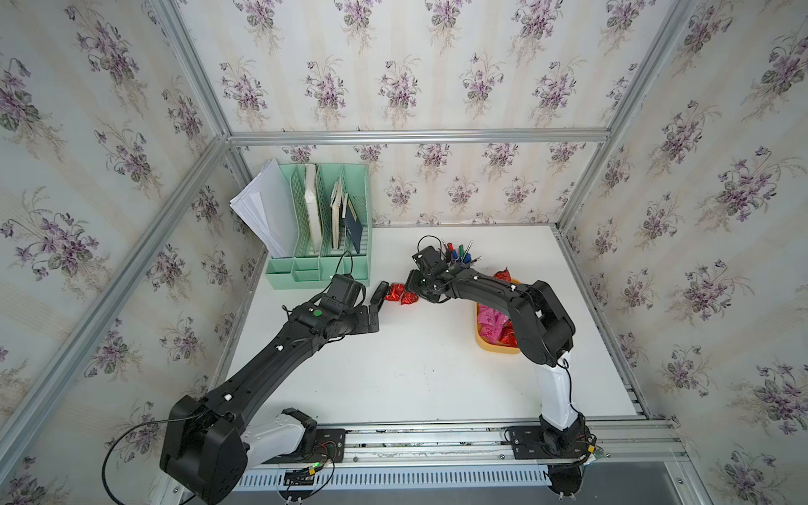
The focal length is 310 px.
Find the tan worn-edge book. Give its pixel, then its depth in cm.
(335, 203), 100.0 cm
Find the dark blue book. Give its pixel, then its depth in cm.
(352, 224), 111.5 cm
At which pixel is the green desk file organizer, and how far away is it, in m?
(331, 207), 0.999 m
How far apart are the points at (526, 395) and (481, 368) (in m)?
0.132
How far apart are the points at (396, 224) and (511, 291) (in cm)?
75.3
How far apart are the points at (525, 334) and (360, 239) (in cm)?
77.6
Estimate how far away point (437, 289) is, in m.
0.736
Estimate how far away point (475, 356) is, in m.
0.916
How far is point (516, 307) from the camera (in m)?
0.543
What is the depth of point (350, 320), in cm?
68.4
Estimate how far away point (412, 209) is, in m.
1.228
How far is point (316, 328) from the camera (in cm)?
54.1
